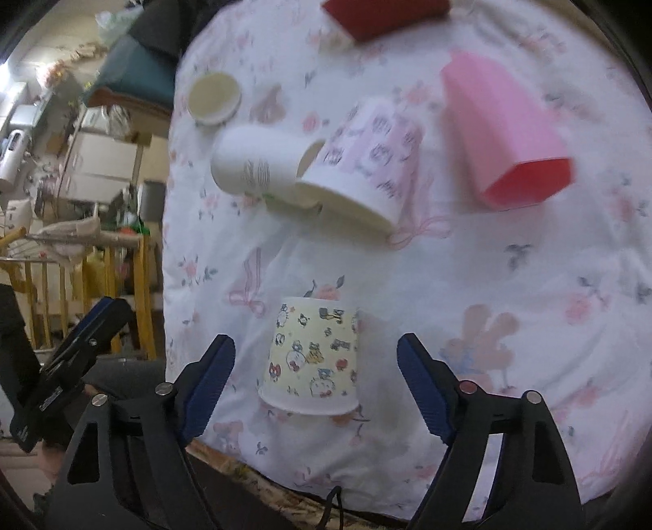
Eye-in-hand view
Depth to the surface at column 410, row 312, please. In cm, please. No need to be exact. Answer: 16 cm.
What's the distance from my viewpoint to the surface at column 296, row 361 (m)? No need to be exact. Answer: 0.14 m.
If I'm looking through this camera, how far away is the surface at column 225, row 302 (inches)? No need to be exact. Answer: 10 in.
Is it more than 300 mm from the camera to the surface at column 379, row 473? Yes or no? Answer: No.
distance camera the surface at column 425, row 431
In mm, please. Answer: 139 mm.
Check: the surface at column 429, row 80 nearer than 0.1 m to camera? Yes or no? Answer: No.
